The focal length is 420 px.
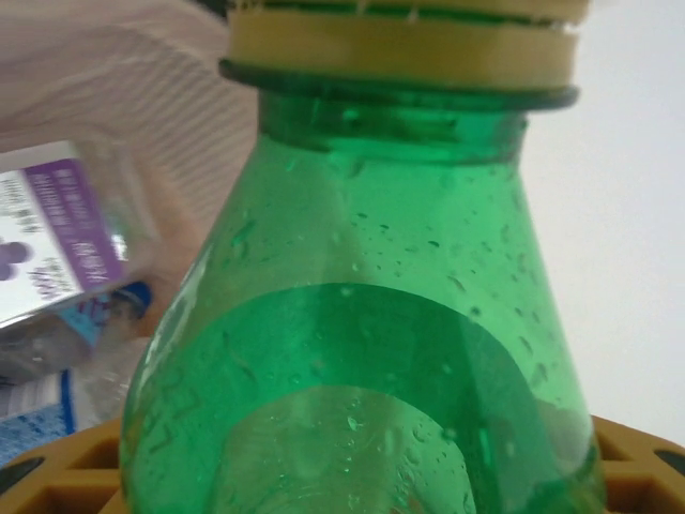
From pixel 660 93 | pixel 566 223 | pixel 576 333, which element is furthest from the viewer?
pixel 576 333

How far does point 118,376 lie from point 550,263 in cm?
41.2

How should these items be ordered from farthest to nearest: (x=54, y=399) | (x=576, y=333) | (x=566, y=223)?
(x=576, y=333)
(x=566, y=223)
(x=54, y=399)

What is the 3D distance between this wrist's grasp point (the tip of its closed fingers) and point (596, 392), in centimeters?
53.0

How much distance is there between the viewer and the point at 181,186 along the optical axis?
9.07 inches

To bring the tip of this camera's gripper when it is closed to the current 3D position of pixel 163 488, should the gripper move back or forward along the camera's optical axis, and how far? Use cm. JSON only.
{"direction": "back", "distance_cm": 3.6}

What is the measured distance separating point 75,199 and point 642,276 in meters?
0.465

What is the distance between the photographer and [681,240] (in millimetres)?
366

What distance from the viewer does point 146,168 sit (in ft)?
0.719

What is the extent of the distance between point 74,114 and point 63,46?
0.117ft

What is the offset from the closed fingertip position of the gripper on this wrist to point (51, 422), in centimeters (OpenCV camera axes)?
(-10.2, 2.5, 5.1)

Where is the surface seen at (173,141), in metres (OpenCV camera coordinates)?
(-0.083, -0.057, 0.210)

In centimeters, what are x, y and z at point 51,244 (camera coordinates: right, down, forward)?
(-11.0, -0.4, 15.9)

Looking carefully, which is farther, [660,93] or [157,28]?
[660,93]

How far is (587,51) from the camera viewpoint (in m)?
0.321

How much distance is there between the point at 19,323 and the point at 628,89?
41.8 centimetres

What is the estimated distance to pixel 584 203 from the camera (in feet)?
1.264

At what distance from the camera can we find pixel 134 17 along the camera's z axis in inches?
6.32

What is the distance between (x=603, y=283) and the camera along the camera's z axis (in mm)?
421

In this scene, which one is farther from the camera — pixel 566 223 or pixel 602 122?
pixel 566 223

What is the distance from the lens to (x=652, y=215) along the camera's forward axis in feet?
1.199

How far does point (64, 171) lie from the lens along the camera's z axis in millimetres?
156

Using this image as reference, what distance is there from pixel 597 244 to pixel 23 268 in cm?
44.5

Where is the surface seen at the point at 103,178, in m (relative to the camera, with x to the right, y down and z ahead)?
(-0.099, -0.032, 0.174)

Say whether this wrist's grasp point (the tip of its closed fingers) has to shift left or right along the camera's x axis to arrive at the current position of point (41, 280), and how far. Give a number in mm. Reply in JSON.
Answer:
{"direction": "left", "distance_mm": 117}

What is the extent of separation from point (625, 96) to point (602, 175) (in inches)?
2.65

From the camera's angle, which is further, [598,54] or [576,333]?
[576,333]
